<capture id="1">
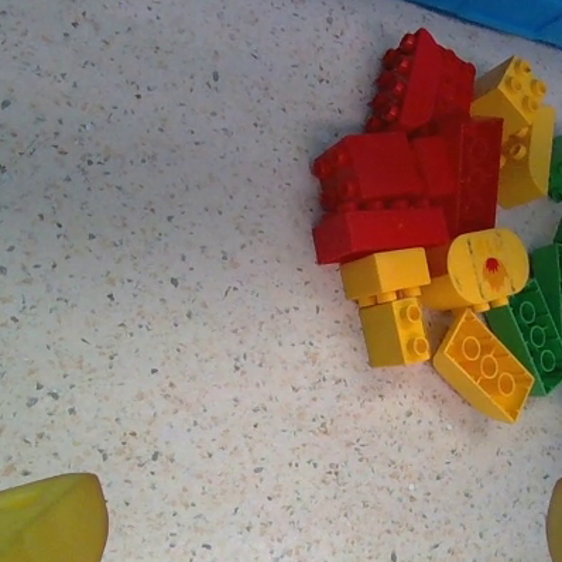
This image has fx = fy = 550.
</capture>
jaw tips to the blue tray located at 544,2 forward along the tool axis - 11.9 inches
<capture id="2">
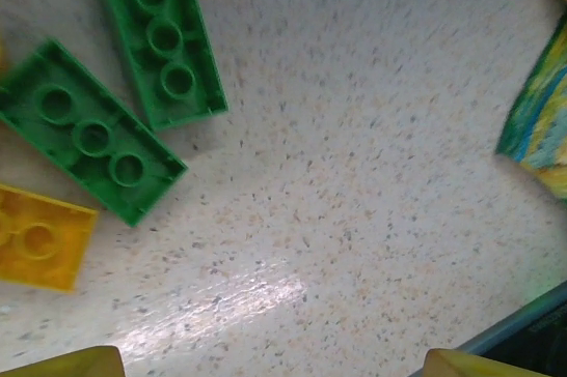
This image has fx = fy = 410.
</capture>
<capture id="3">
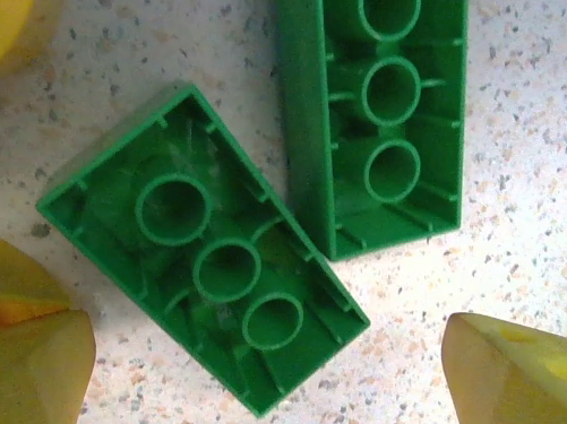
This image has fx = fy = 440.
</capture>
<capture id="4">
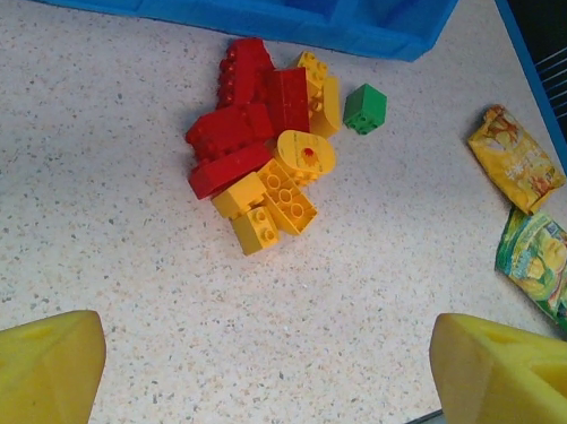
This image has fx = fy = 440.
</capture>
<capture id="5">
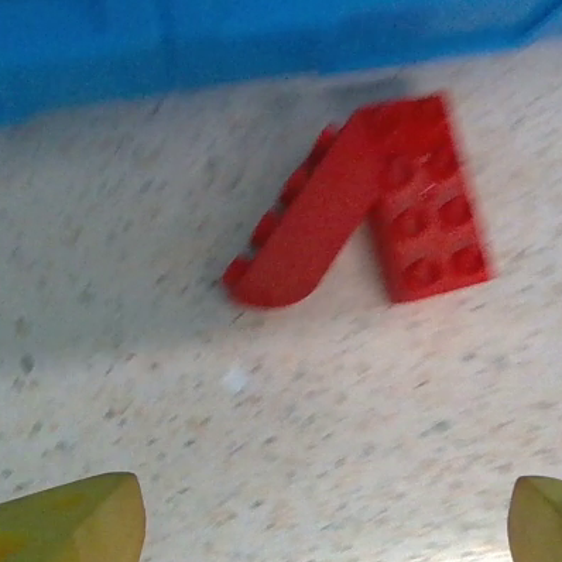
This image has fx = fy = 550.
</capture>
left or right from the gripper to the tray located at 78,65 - Left
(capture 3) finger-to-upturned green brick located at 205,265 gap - 0.8 inches
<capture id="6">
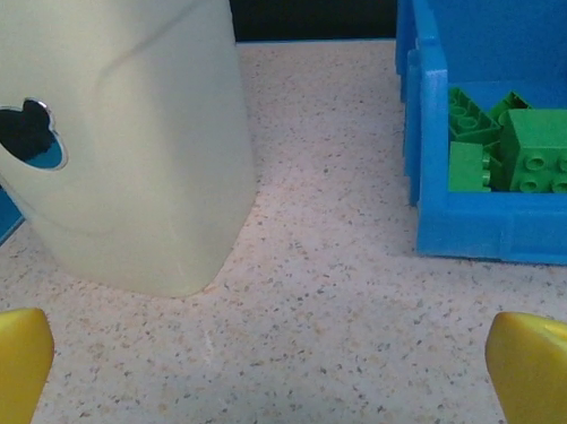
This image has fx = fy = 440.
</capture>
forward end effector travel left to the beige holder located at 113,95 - 4.2 inches
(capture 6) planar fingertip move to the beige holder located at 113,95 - Left: 2.5 inches; up: 0.8 inches
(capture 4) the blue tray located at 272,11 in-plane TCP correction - Right: 0.1 inches; up: 0.9 inches
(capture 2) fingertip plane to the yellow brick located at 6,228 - 2.0 inches
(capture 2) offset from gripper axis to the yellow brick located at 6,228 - Left: 3.5 inches; up: 0.4 inches
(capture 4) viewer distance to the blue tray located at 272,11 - 15.9 inches
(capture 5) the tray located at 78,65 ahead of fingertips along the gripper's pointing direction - 2.7 inches
